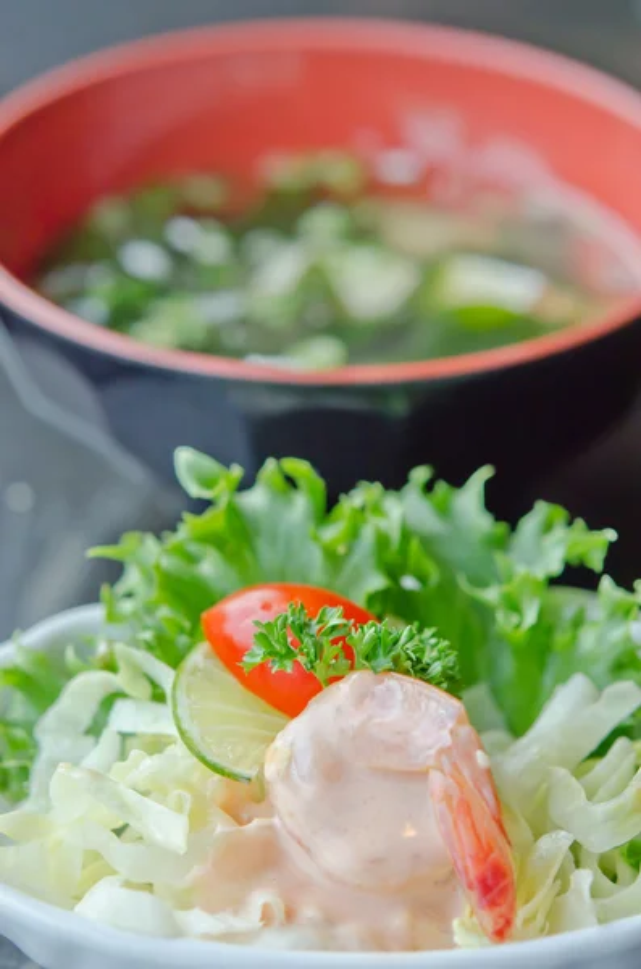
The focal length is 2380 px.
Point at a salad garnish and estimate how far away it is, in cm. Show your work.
Location: (351, 648)
Endpoints: (254, 637), (457, 659)
Size in pixels = sqrt((457 - 254)**2 + (659 - 637)**2) = 204 px
Physical size ~ 3.6 cm
Depth = focal length * physical size / size in pixels = 2380 * 3.6 / 204 = 42.0 cm
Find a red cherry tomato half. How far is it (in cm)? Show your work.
Location: (242, 630)
Endpoints: (207, 609), (322, 687)
Size in pixels = sqrt((322 - 207)**2 + (687 - 609)**2) = 139 px
Physical size ~ 2.5 cm
Depth = focal length * physical size / size in pixels = 2380 * 2.5 / 139 = 42.8 cm
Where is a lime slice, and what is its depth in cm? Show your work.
Location: (222, 717)
Endpoints: (184, 659), (257, 772)
Size in pixels = sqrt((257 - 184)**2 + (772 - 659)**2) = 135 px
Physical size ~ 2.4 cm
Depth = focal length * physical size / size in pixels = 2380 * 2.4 / 135 = 42.3 cm
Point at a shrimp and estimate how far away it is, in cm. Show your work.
Location: (394, 793)
Endpoints: (304, 713), (514, 900)
Size in pixels = sqrt((514 - 304)**2 + (900 - 713)**2) = 281 px
Physical size ~ 4.8 cm
Depth = focal length * physical size / size in pixels = 2380 * 4.8 / 281 = 40.7 cm
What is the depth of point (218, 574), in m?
0.468
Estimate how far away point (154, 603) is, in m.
0.464
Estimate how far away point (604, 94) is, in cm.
62.0
